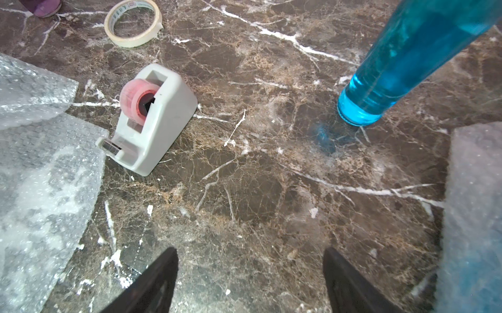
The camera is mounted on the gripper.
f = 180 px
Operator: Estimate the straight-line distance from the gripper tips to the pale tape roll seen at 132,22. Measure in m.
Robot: ~0.384 m
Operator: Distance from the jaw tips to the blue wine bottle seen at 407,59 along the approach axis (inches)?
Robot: ~3.5 in
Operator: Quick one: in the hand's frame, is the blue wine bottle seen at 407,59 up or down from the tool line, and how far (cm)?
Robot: up 9.0 cm
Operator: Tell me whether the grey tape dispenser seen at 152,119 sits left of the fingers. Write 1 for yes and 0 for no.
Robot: 1
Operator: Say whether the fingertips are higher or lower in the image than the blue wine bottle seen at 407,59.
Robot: lower
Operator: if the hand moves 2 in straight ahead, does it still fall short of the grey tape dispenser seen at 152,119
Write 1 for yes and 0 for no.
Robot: 1
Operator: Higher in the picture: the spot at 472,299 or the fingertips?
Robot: the fingertips
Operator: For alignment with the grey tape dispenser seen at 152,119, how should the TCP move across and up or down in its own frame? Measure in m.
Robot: left 0.110 m, then up 0.035 m
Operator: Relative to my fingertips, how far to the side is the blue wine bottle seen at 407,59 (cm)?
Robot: right 11.9 cm
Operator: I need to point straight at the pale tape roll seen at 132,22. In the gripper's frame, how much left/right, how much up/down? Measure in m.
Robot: left 0.199 m, then up 0.145 m
